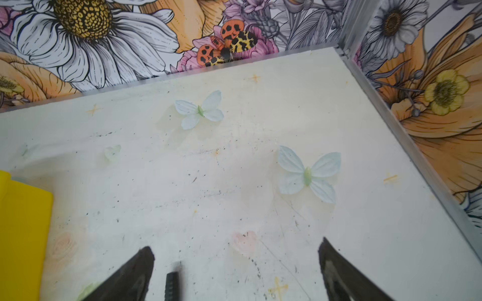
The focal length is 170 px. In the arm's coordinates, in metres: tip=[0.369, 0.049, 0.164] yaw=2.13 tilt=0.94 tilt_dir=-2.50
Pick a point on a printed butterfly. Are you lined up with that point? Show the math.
Printed butterfly: pixel (302, 177)
Where the gripper would land if it went straight down: (246, 252)
Gap right in the picture ≈ 0.093 m
Gap up in the picture ≈ 0.100 m
Picture right, in the arm's axes = (cos(yaw), sin(yaw)) = (cos(2.13), sin(2.13)) = (-0.531, 0.848)
Picture up, in the arm's axes = (-sin(yaw), cos(yaw)) = (-0.848, -0.531)
Move = gap right · picture right + gap up · picture up = 0.093 · (-0.531, 0.848) + 0.100 · (-0.848, -0.531) = (-0.134, 0.026) m
Target = tip + move = (0.369, 0.049) + (-0.134, 0.026) = (0.235, 0.075) m
Length of the move = √((-0.134)² + 0.026²) = 0.136 m
Lined up (within 0.02 m)? 0.136 ≥ 0.02, so no
